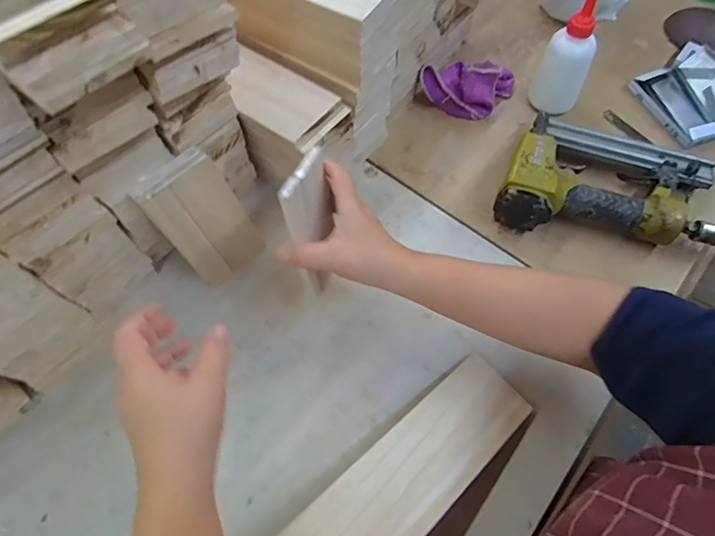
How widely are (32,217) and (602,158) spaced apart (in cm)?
57.1

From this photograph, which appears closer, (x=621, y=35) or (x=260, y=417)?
(x=260, y=417)

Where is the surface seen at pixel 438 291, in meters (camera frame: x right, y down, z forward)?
(0.068, 0.019, 0.358)

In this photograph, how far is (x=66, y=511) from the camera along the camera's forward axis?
1.274 ft

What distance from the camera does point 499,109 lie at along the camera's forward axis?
0.58 metres

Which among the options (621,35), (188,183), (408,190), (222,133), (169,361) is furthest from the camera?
(621,35)

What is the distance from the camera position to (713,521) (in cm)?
19.8

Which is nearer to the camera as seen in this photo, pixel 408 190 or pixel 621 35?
pixel 408 190

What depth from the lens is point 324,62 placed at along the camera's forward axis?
461 mm

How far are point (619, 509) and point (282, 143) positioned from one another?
404 mm

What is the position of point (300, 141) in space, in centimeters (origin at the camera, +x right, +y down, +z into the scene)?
(-5.4, -12.3, 42.6)

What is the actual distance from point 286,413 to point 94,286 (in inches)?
8.80

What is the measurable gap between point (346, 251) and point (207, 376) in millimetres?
137

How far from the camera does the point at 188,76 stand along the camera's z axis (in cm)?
34.5

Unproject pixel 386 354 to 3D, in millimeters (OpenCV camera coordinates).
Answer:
(30, 88, 439)

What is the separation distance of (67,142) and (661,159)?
1.942 feet

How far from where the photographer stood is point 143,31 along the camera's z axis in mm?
303

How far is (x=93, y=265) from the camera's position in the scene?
41.6 centimetres

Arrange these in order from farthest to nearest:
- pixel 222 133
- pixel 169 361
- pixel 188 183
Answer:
pixel 222 133 > pixel 188 183 > pixel 169 361

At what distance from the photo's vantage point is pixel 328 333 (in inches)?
17.70

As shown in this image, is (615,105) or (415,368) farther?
(615,105)

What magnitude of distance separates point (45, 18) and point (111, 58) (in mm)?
37

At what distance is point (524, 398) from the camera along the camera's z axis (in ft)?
1.36
